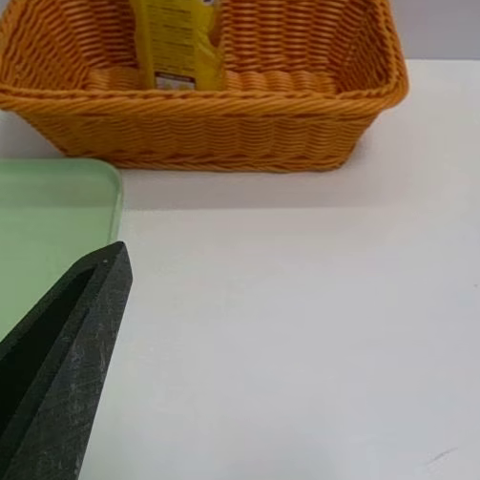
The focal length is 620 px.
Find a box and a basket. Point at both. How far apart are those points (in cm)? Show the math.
Box: at (172, 17), depth ~ 42.2 cm
Basket: at (211, 121), depth ~ 42.6 cm
Gap in the image plane ~ 7.5 cm
Depth gap = 42.6 - 42.2 = 0.4 cm
Total distance = sqrt(gap in the image plane**2 + depth gap**2) = sqrt(7.5**2 + 0.4**2) = 7.5 cm
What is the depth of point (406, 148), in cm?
52.0
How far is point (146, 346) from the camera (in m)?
0.38
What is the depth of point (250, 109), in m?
0.40
